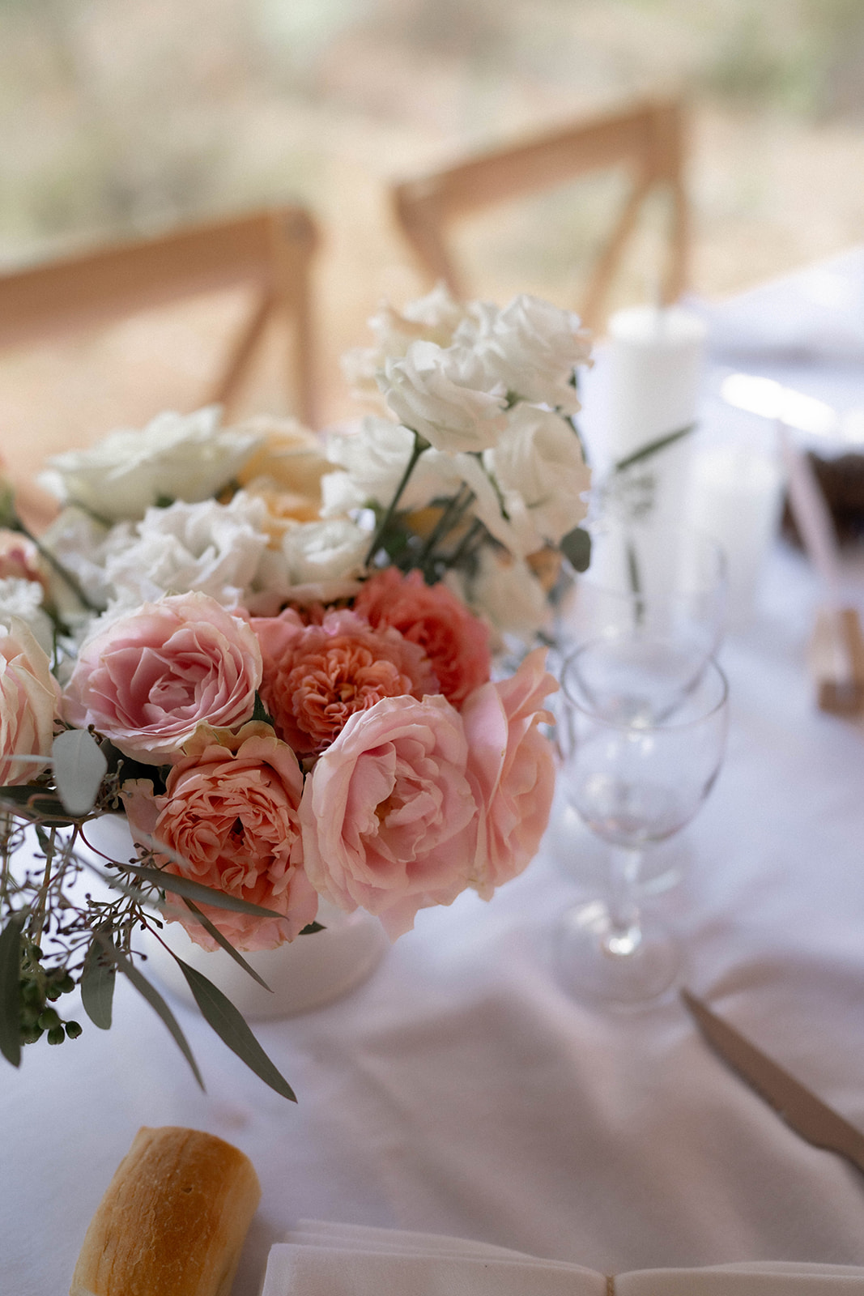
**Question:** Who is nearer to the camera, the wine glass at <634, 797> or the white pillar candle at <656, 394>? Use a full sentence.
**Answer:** The wine glass at <634, 797> and the white pillar candle at <656, 394> differ in depth, and the closer of them is the wine glass.

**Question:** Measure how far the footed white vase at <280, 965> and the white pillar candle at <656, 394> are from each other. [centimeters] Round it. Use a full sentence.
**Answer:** From the footed white vase at <280, 965> to the white pillar candle at <656, 394> it is 45 cm.

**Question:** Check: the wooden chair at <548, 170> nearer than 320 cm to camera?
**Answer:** yes

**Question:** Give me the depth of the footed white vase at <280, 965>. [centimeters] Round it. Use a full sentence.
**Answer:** Seen from the camera, the footed white vase at <280, 965> lies at a depth of 63 cm.

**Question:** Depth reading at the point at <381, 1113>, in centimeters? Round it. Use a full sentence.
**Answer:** The z-distance from the camera to the point at <381, 1113> is 61 cm.

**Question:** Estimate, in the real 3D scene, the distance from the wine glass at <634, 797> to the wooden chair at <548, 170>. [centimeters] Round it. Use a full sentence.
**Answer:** The actual distance between the wine glass at <634, 797> and the wooden chair at <548, 170> is close to 104 cm.

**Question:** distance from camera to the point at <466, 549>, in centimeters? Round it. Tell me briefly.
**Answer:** The point at <466, 549> is at a depth of 67 cm.

